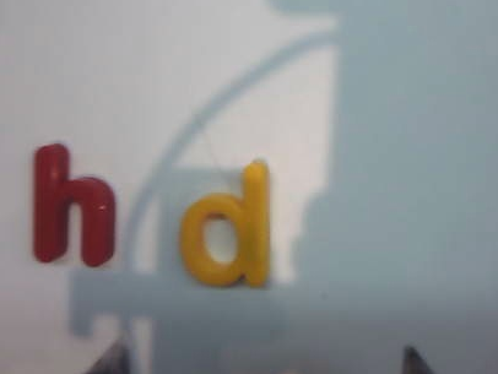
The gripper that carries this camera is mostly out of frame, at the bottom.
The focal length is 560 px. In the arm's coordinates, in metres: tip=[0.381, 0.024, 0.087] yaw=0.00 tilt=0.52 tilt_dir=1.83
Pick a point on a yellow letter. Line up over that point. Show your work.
Yellow letter: pixel (248, 213)
Spot straight below the gripper: (315, 270)
Offset right in the picture ~ -0.017 m
Offset up in the picture ~ 0.016 m
Picture right, in the arm's axes = (cos(yaw), sin(yaw)) = (cos(0.00), sin(0.00)) = (1.000, 0.000)
Picture up, in the arm's axes = (-sin(yaw), cos(yaw)) = (0.000, 1.000)
Move = offset right * picture right + offset up * picture up = -0.017 * (1.000, 0.000) + 0.016 * (0.000, 1.000) = (-0.017, 0.016) m
Target = tip + move = (0.381, 0.024) + (-0.017, 0.016) = (0.364, 0.040) m
Length of the move = sqrt((-0.017)**2 + 0.016**2) = 0.023 m
Lined up already (within 0.02 m)? 0.023 >= 0.02, so no
